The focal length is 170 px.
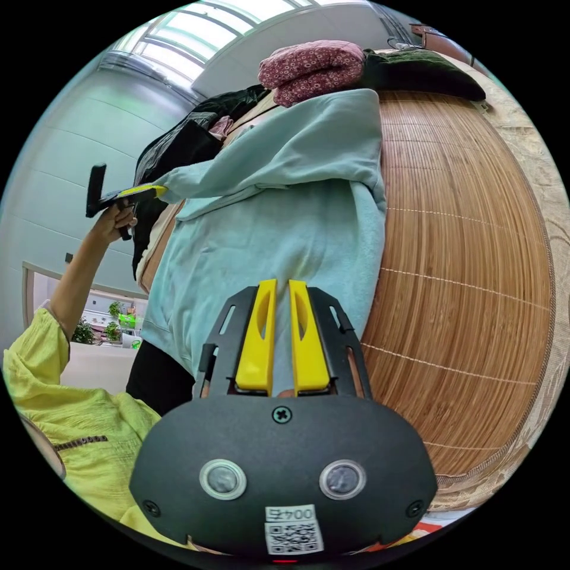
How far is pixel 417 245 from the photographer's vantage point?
12.4 cm

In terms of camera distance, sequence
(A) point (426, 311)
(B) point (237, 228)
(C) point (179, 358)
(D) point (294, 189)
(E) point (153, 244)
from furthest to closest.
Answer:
(E) point (153, 244) → (C) point (179, 358) → (B) point (237, 228) → (D) point (294, 189) → (A) point (426, 311)

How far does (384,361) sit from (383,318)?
0.039 metres

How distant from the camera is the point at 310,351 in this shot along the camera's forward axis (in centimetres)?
7.2

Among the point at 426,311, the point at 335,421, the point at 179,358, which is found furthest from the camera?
the point at 179,358

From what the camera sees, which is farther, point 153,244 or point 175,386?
point 153,244

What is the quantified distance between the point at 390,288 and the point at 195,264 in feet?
1.105

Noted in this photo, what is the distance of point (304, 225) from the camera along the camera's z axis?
0.191 m

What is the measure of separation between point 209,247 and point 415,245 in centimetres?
33.1

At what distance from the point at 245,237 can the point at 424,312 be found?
0.832ft

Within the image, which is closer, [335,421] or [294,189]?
[335,421]

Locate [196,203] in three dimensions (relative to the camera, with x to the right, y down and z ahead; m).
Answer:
(-0.254, -0.248, 0.406)

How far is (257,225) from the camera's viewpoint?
0.802 ft

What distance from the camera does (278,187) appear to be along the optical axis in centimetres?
22.1

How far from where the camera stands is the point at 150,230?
0.731 m

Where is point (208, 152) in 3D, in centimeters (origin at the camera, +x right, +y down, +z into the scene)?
(-30.9, -55.9, 50.1)

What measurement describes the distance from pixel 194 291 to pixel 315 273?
24.2 centimetres

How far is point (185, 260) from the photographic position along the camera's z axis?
37.6 cm

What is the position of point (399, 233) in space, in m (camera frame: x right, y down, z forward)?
(0.115, -0.055, 0.137)

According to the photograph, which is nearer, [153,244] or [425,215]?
[425,215]

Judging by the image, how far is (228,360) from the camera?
67 mm

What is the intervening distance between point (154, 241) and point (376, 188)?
0.945 metres

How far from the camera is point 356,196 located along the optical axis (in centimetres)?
14.2
